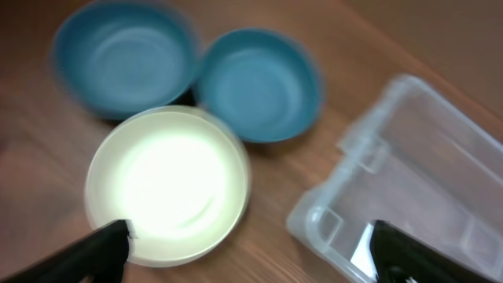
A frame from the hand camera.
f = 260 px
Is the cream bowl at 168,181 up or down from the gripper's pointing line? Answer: Down.
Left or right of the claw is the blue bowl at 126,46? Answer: Left.
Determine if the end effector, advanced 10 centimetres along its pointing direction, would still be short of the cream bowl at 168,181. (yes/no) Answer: Yes.
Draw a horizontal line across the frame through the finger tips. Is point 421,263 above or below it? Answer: Below.
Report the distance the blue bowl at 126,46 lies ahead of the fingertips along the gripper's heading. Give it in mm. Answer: Roughly 378 millimetres.
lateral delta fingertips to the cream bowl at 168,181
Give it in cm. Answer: Left: 12.2 centimetres.
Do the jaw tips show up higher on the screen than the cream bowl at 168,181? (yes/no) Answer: No.
